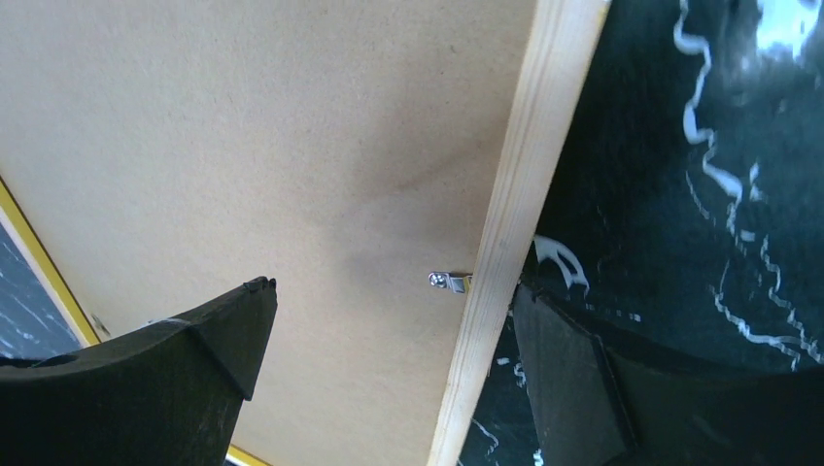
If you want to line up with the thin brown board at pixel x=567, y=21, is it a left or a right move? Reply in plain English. Aligning the TCP with the thin brown board at pixel x=567, y=21 requires a shift to the right.
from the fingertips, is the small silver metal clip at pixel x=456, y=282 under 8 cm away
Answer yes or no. Yes
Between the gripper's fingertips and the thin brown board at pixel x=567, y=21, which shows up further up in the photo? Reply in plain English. In the photo, the thin brown board at pixel x=567, y=21 appears further up.
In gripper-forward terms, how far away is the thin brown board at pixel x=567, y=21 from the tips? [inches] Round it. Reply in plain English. The fingertips would draw even with the thin brown board at pixel x=567, y=21 after a forward move of 1 in.
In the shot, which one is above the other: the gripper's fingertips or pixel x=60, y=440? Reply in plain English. The gripper's fingertips appear above pixel x=60, y=440 in the shot.
